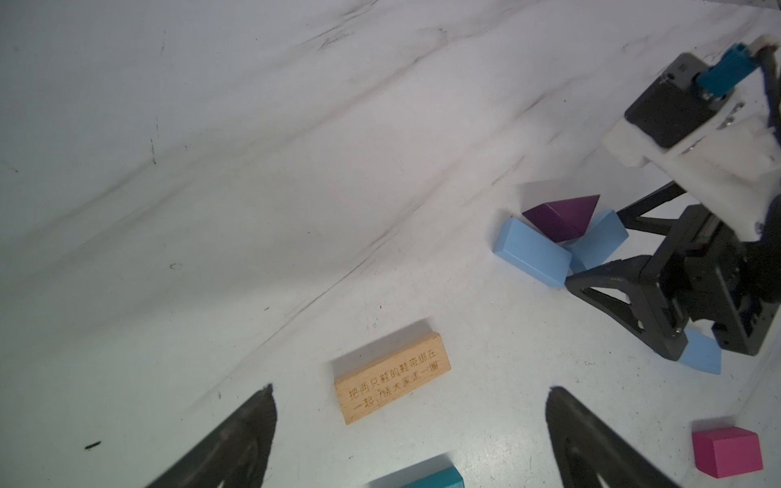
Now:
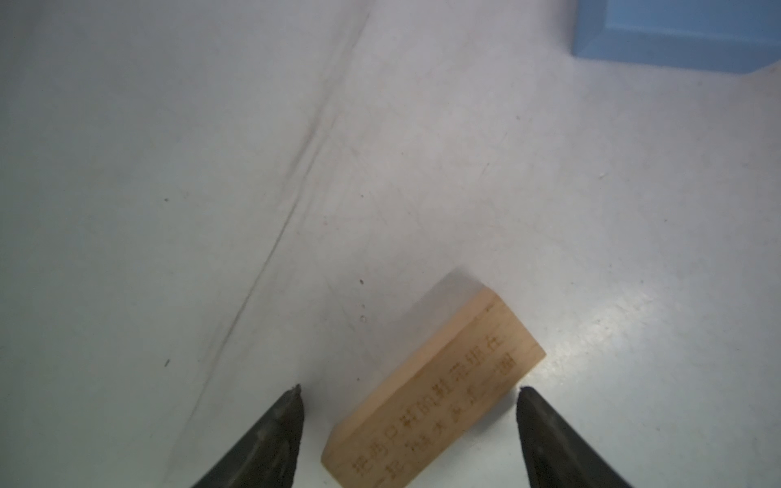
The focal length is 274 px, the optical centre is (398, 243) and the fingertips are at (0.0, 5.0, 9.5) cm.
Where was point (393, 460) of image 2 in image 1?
[369, 396]
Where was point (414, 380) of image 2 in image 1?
[392, 359]
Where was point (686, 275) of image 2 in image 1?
[516, 361]
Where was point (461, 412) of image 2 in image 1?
[408, 383]
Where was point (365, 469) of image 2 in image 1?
[354, 396]
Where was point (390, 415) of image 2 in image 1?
[376, 372]
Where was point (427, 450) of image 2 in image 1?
[387, 396]
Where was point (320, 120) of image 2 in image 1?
[390, 231]
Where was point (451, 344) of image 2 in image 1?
[413, 348]
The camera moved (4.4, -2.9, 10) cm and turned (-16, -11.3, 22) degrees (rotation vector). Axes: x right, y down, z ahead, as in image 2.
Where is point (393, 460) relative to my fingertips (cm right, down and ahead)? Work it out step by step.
In image 1: (369, 396)
Lens distortion: small
Without the rotation = (369, 396) rotated by (16, 11.3, -22) degrees = (463, 300)
Disparity in y = 300 − 460 = -160 px
Pixels from centre = 300 − 243 = 57 px
Depth = (focal length × move down − pixels from centre × move ahead) / disparity = (274 × (-2.9) − 57 × 10) / (-160) = (-794.6 − 570) / (-160) = -1364.6 / (-160) = 8.5 cm
Right of the camera ≈ -0.2 cm
Down from the camera ≈ 6.3 cm
From the fingertips = (right, down, depth) − fingertips = (-0.2, 6.3, 8.5) − (0.0, 5.0, 9.5) = (-0.2, 1.3, -1.0) cm
Between the fingers? yes
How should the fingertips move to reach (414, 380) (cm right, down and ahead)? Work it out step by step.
In image 1: (392, 359)
Lens distortion: small
Without the rotation = (392, 359) rotated by (16, 11.3, -22) degrees = (472, 264)
Disparity in y = 264 − 380 = -116 px
Pixels from centre = 264 − 243 = 21 px
Depth = (focal length × move down − pixels from centre × move ahead) / disparity = (274 × (-2.9) − 21 × 10) / (-116) = (-794.6 − 210) / (-116) = -1004.6 / (-116) = 8.7 cm
Right of the camera ≈ 0.5 cm
Down from the camera ≈ 4.0 cm
From the fingertips = (right, down, depth) − fingertips = (0.5, 4.0, 8.7) − (0.0, 5.0, 9.5) = (0.5, -1.0, -0.8) cm
Between the fingers? maybe
